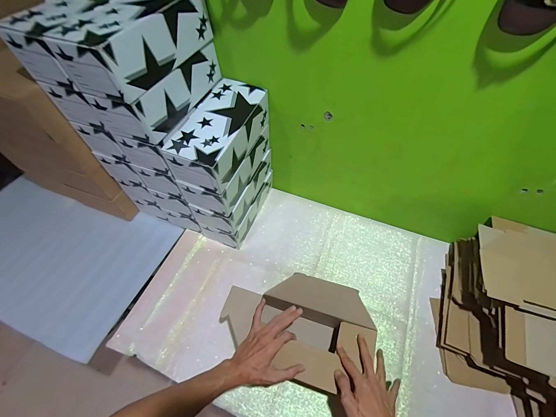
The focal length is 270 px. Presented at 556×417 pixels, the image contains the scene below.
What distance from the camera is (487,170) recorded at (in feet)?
2.00

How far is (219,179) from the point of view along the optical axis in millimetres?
559

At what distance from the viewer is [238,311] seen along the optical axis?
646 mm

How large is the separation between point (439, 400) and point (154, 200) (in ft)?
2.86

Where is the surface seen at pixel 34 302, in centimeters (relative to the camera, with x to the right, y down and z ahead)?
(-71.2, 27.3, 77.9)

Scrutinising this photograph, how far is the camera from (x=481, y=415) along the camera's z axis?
1.908ft

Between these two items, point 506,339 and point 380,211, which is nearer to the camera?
point 506,339

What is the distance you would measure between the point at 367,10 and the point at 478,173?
0.44 meters

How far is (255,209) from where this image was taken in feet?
2.76

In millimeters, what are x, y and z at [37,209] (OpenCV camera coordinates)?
(-862, 4, 955)

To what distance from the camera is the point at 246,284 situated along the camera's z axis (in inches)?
30.19

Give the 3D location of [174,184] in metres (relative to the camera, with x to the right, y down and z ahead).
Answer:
(-0.249, -0.059, 0.642)

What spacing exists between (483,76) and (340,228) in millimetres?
517

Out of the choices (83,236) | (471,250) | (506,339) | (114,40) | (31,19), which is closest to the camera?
(114,40)

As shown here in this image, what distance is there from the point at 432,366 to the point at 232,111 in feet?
2.50

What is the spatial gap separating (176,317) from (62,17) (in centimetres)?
67.3

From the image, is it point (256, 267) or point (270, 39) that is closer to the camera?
point (270, 39)

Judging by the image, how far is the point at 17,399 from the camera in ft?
4.23

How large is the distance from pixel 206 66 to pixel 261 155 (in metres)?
0.25

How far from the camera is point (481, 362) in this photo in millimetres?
584

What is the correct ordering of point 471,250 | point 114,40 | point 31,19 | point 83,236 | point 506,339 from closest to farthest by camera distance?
1. point 114,40
2. point 31,19
3. point 506,339
4. point 471,250
5. point 83,236

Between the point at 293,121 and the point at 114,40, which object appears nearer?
the point at 114,40

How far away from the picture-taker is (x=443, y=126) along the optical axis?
23.47 inches
